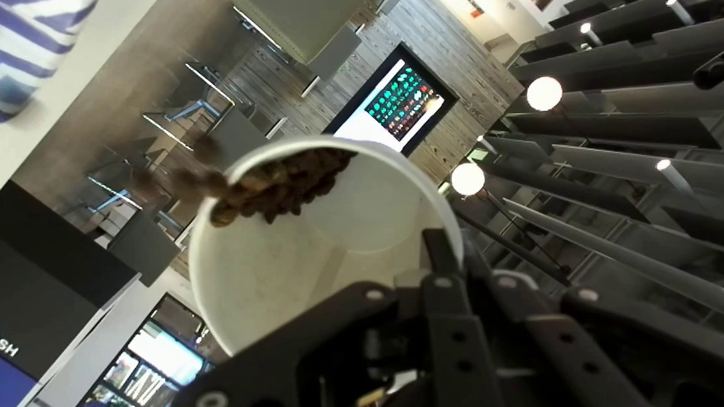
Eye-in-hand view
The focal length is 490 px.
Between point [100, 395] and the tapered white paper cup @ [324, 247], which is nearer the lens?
The tapered white paper cup @ [324, 247]
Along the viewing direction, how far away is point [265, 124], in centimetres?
Roughly 452.5 cm
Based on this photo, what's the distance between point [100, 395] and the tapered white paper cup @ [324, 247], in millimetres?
Roughly 4336 mm
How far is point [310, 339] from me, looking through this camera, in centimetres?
Roughly 10.1 cm
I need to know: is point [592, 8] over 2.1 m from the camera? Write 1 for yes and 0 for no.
1
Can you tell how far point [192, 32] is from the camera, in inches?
Roughly 121.9 in
